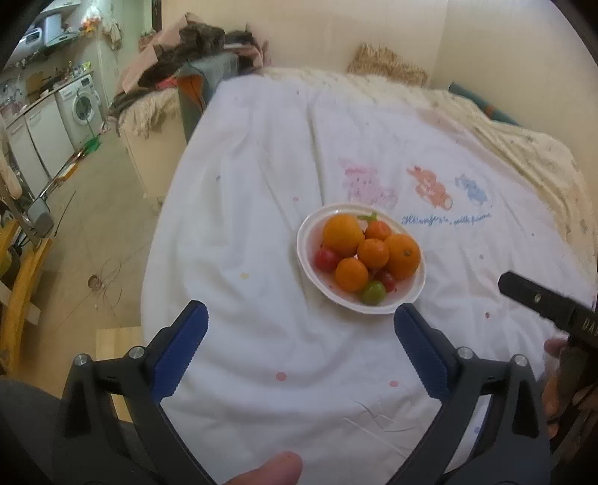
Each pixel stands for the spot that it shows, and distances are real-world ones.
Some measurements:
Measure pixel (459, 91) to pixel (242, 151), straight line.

1.590 meters

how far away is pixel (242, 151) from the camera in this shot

0.429 meters

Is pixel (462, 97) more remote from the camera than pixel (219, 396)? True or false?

true

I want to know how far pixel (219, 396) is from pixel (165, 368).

0.164 meters

